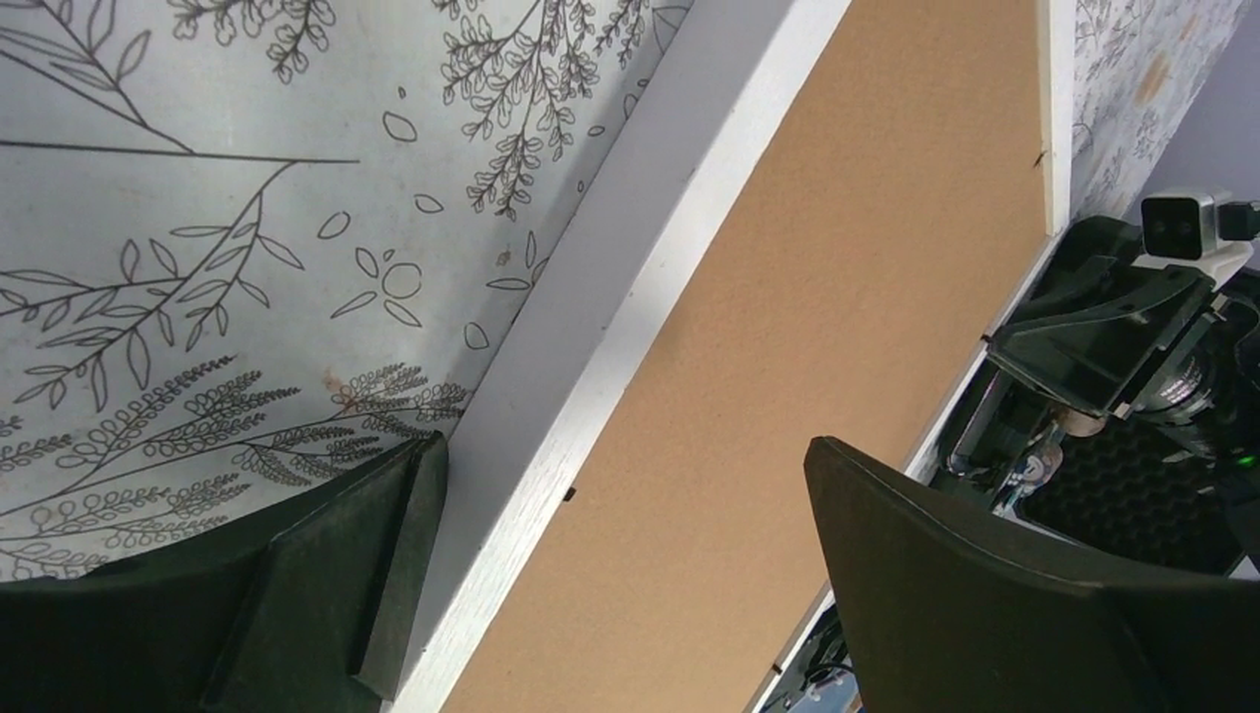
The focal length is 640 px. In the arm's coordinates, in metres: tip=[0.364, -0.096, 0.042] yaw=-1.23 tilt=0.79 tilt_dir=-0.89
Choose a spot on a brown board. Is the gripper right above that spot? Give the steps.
Brown board: at (864, 266)
Spot straight below the gripper: (601, 426)
Error right in the image ≈ 0.137 m
Error up in the image ≈ -0.009 m, after correcting for the viewing angle (in raw pixels, the point is above the landing spot)
Image right, in the arm's axes = (cos(yaw), sin(yaw)) = (cos(-1.23), sin(-1.23)) = (0.334, -0.942)
Image up, in the arm's axes = (-sin(yaw), cos(yaw)) = (0.942, 0.334)
Move = error right · image right + error up · image up = 0.137 · (0.334, -0.942) + (-0.009) · (0.942, 0.334) = (0.037, -0.132) m
Goal = tip + move = (0.364, -0.096) + (0.037, -0.132) = (0.401, -0.228) m
Distance to move = √(0.037² + (-0.132)²) = 0.137 m
Lined up (within 0.02 m)? 0.137 ≥ 0.02, so no
